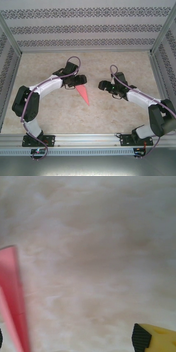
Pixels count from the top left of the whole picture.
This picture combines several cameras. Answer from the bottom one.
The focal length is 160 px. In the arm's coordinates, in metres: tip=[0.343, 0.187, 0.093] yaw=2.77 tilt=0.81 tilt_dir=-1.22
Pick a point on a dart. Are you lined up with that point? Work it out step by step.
Dart: at (7, 297)
Spot straight below the gripper: (114, 314)
Gap right in the picture ≈ -0.163 m
Gap up in the picture ≈ 0.013 m
Picture right, in the arm's axes = (cos(yaw), sin(yaw)) = (cos(2.77), sin(2.77)) = (-0.932, 0.363)
Picture up, in the arm's axes = (-sin(yaw), cos(yaw)) = (-0.363, -0.932)
Move = gap right · picture right + gap up · picture up = -0.163 · (-0.932, 0.363) + 0.013 · (-0.363, -0.932) = (0.147, -0.071) m
New position = tip + move = (0.343, 0.187) + (0.147, -0.071) = (0.490, 0.116) m
Length of the move = √(0.147² + (-0.071)²) = 0.163 m
Lined up (within 0.02 m)? 0.163 ≥ 0.02, so no
